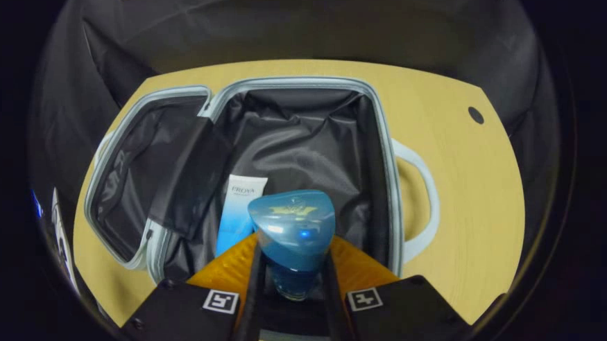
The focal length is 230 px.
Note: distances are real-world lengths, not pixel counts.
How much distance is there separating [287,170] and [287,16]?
0.421 m

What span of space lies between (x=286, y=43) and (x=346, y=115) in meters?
0.317

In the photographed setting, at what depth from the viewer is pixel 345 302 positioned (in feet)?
0.246

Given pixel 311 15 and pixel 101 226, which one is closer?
pixel 101 226

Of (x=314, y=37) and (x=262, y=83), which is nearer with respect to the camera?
(x=262, y=83)

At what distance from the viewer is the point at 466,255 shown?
245 mm

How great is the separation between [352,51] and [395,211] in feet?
1.576

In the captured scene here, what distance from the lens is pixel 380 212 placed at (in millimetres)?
232

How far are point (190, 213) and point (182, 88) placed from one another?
0.282 meters

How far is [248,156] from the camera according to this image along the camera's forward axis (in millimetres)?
324

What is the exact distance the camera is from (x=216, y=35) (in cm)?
44.9

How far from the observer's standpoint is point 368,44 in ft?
1.538

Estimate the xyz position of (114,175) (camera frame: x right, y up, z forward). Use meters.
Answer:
(-0.326, -0.015, 0.293)

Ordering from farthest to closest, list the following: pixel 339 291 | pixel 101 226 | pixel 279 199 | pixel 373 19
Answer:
pixel 373 19 > pixel 101 226 > pixel 279 199 > pixel 339 291

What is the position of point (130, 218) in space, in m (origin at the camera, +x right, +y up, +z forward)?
(-0.260, -0.088, 0.266)

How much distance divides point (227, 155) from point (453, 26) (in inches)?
24.19

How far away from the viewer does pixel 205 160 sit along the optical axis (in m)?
0.271

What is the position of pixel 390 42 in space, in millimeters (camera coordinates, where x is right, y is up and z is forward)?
(225, 353, 453)

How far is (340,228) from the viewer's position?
0.858ft

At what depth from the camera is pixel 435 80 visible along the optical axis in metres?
0.442

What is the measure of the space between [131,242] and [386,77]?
597mm

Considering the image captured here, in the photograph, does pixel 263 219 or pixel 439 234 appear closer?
pixel 263 219

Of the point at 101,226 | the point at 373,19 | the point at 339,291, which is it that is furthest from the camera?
the point at 373,19
